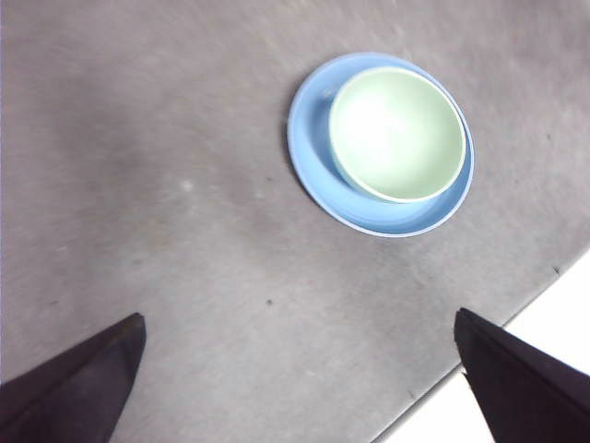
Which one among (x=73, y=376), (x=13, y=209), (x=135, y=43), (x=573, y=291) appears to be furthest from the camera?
(x=573, y=291)

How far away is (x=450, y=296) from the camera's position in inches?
16.98

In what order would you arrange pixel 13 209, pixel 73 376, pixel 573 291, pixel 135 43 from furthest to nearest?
pixel 573 291 > pixel 135 43 > pixel 13 209 > pixel 73 376

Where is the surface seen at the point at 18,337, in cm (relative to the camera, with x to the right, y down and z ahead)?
(-23.2, 9.5, 34.4)

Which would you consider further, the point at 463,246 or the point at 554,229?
the point at 554,229

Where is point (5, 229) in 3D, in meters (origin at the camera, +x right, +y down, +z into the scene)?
(-0.256, 0.006, 0.364)

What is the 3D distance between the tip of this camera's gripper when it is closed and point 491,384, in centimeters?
5.1

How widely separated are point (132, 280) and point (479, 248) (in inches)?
13.89

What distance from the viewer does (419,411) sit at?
39.7 cm

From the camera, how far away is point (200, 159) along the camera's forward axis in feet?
1.358

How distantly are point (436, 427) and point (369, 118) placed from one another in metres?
0.321

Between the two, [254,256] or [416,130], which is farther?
[416,130]

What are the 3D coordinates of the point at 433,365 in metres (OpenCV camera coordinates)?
(0.128, 0.140, 0.409)

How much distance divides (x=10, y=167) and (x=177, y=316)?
0.660ft

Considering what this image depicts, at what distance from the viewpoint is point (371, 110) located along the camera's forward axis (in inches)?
18.35

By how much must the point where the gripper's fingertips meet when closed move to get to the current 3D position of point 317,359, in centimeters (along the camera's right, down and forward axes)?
(1.3, 9.8, 26.5)

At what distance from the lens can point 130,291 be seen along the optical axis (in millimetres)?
370

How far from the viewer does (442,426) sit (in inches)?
15.64

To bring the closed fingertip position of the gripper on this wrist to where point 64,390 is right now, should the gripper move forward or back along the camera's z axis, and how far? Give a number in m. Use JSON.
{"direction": "back", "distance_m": 0.036}

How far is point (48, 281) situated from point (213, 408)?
178mm

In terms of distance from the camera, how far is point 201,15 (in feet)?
1.495

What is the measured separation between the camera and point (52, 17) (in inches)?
16.58

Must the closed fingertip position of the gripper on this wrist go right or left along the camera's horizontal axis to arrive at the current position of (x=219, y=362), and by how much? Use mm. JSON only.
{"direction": "left", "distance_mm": 73}

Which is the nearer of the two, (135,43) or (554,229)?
(135,43)

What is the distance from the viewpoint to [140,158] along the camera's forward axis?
403 millimetres

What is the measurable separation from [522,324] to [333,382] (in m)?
0.213

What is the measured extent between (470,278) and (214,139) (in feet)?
0.990
